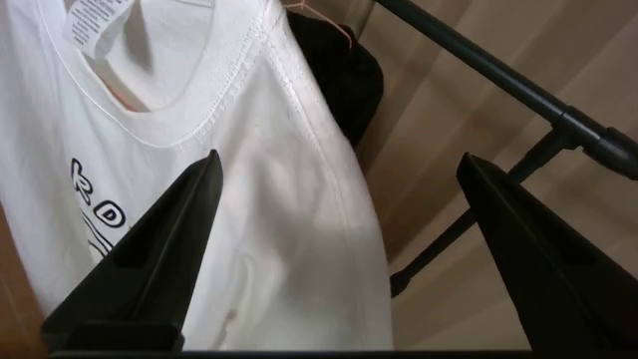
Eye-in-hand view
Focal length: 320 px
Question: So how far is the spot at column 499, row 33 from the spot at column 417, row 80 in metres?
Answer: 0.188 m

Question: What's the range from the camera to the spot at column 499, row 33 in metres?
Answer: 0.562 m

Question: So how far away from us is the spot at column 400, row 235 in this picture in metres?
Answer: 0.903 m

